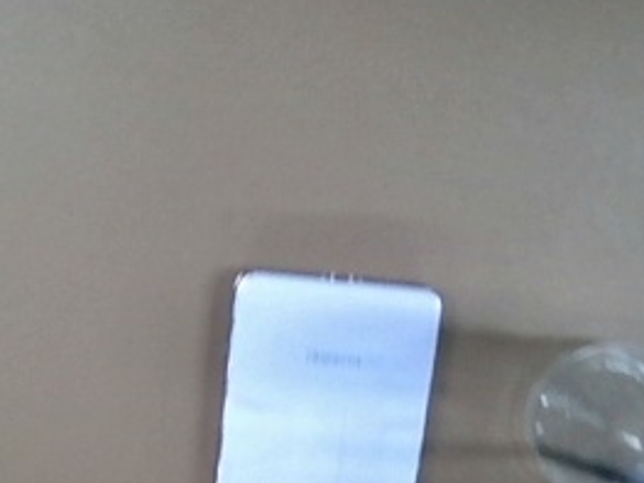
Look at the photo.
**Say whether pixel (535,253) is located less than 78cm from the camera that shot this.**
Yes.

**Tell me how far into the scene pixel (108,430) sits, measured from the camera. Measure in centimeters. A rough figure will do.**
It's roughly 35cm from the lens.

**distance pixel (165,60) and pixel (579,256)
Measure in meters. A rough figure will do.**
About 0.17m, straight-line.

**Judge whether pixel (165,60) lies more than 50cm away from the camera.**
No.

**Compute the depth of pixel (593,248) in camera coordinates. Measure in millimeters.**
Roughly 375mm.

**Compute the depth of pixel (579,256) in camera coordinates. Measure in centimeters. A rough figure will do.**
That's 37cm.

